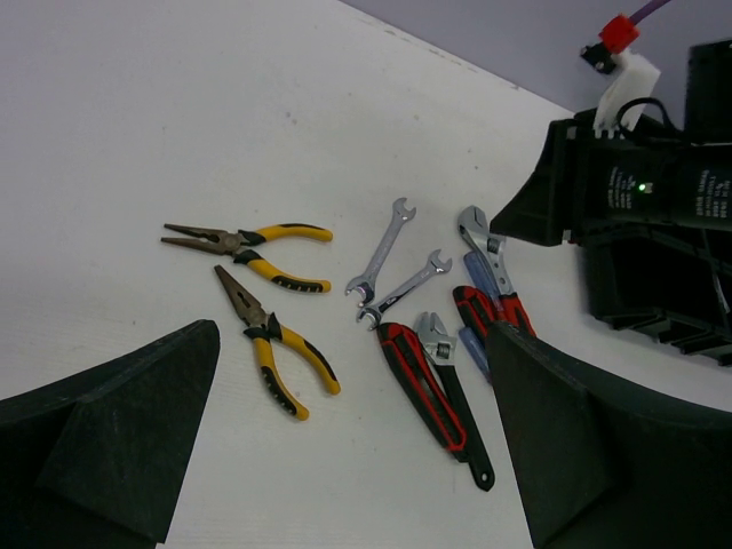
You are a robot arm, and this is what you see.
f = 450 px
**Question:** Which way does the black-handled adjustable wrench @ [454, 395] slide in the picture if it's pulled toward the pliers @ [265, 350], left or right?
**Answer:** left

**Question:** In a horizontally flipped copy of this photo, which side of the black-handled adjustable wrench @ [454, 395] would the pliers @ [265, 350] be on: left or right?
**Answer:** right

